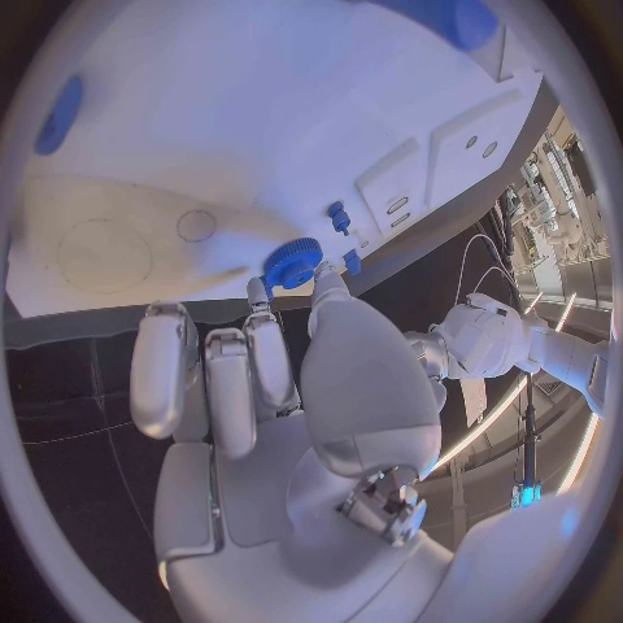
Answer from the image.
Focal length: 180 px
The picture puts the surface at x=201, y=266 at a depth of 4.6 inches.
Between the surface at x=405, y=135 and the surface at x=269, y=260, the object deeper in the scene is the surface at x=269, y=260.
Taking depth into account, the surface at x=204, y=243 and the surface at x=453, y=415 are 49.2 inches apart.
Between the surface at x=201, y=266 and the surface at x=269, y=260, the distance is 2.4 inches.
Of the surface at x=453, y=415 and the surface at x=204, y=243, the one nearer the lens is the surface at x=204, y=243.
